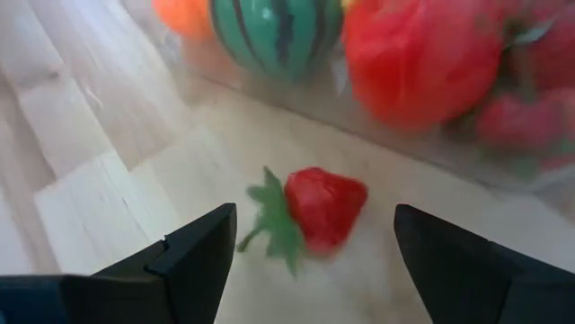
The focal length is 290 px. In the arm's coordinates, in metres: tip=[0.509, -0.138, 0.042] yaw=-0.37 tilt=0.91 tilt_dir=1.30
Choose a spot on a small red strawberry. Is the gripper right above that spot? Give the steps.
Small red strawberry: pixel (310, 211)
Going straight down, the gripper lands at: (317, 217)
Gap right in the image ≈ -0.002 m
Gap up in the image ≈ 0.003 m
Image right, in the arm's axes = (cos(yaw), sin(yaw)) = (cos(-0.37), sin(-0.37)) = (0.932, -0.362)
Image up, in the arm's axes = (-sin(yaw), cos(yaw)) = (0.362, 0.932)
Move = gap right × image right + gap up × image up = -0.002 × (0.932, -0.362) + 0.003 × (0.362, 0.932) = (-0.001, 0.004) m
Goal = tip + move = (0.509, -0.138) + (-0.001, 0.004) = (0.508, -0.134) m
Length of the move = √((-0.001)² + 0.004²) = 0.004 m
Lined up (within 0.02 m)? 0.004 < 0.02, so yes
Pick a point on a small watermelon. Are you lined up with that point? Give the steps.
Small watermelon: pixel (278, 34)
Going straight down, the gripper lands at: (317, 217)
Gap right in the image ≈ -0.010 m
Gap up in the image ≈ 0.062 m
Image right, in the arm's axes = (cos(yaw), sin(yaw)) = (cos(-0.37), sin(-0.37)) = (0.932, -0.362)
Image up, in the arm's axes = (-sin(yaw), cos(yaw)) = (0.362, 0.932)
Move = gap right × image right + gap up × image up = -0.010 × (0.932, -0.362) + 0.062 × (0.362, 0.932) = (0.013, 0.061) m
Goal = tip + move = (0.509, -0.138) + (0.013, 0.061) = (0.522, -0.077) m
Length of the move = √(0.013² + 0.061²) = 0.062 m
Lined up (within 0.02 m)? 0.062 ≥ 0.02, so no
